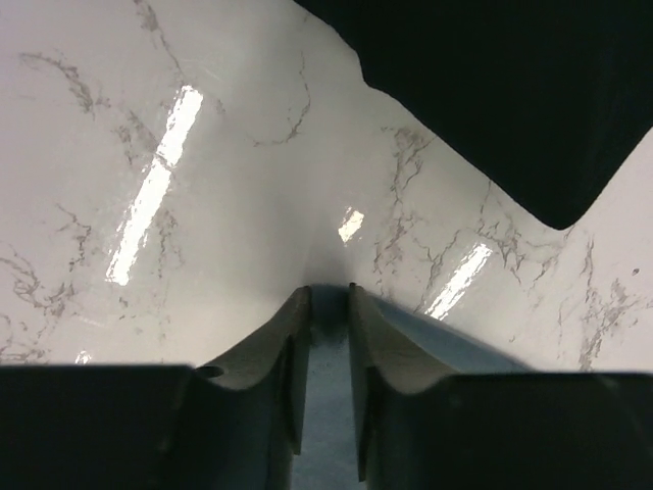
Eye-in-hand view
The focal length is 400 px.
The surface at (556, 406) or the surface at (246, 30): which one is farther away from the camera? the surface at (246, 30)
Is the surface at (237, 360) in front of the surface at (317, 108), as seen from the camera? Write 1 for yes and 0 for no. 1
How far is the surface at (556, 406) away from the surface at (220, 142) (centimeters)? 11.6 cm
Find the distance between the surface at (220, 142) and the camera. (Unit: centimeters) 12.4 cm
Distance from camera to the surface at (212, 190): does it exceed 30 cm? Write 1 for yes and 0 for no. 0
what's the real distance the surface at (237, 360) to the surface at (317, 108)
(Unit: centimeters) 8.1 cm
